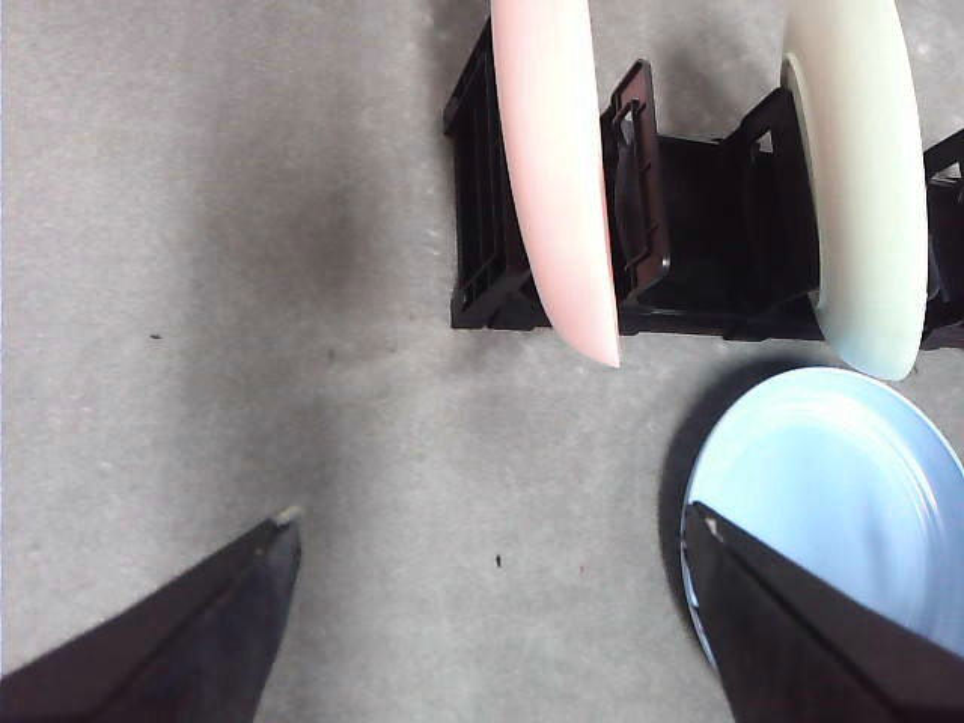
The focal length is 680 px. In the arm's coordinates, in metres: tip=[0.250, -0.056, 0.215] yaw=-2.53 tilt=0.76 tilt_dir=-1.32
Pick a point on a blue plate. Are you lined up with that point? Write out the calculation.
Blue plate: pixel (821, 463)
Where the gripper would land if it went straight down: (359, 573)
Error right in the picture ≈ 0.252 m
Error up in the picture ≈ 0.059 m
Picture right, in the arm's axes = (cos(yaw), sin(yaw)) = (cos(-2.53), sin(-2.53)) = (-0.819, -0.574)
Picture up, in the arm's axes = (-sin(yaw), cos(yaw)) = (0.574, -0.819)
Move = error right × picture right + error up × picture up = 0.252 × (-0.819, -0.574) + 0.059 × (0.574, -0.819) = (-0.173, -0.193) m
Target = tip + move = (0.250, -0.056) + (-0.173, -0.193) = (0.077, -0.249) m
Distance to move = √((-0.173)² + (-0.193)²) = 0.259 m
Lined up (within 0.02 m)? 0.259 ≥ 0.02, so no
